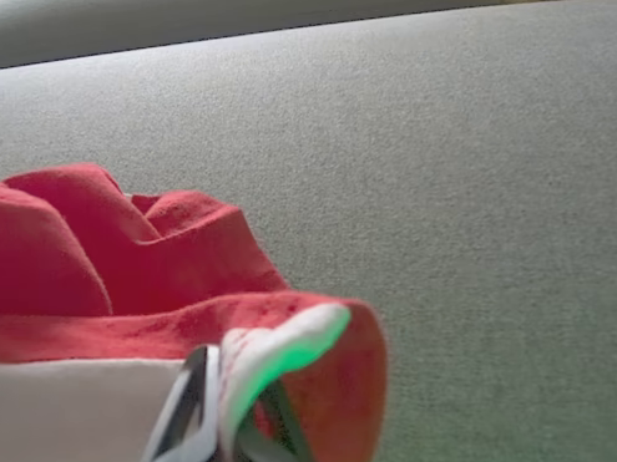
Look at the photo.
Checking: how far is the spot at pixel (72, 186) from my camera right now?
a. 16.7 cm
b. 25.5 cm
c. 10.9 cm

a.

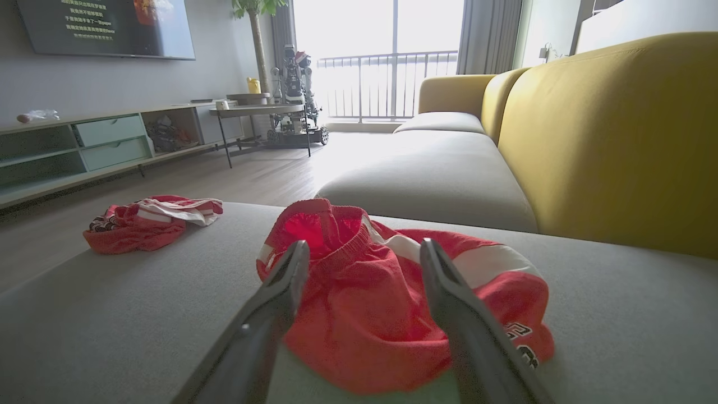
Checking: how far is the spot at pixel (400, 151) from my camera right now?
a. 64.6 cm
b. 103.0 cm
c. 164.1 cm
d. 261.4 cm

b.

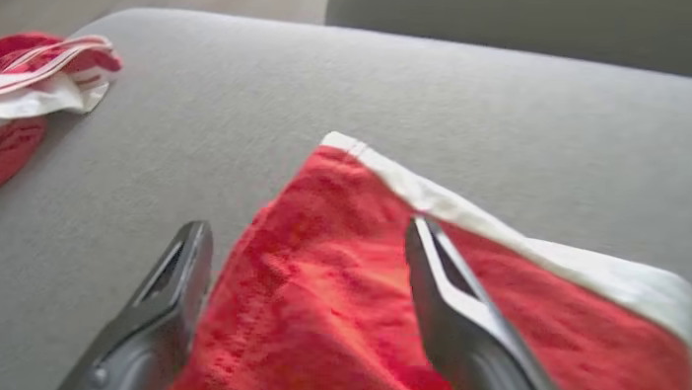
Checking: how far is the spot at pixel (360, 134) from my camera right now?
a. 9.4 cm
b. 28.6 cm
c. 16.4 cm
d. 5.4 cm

b.

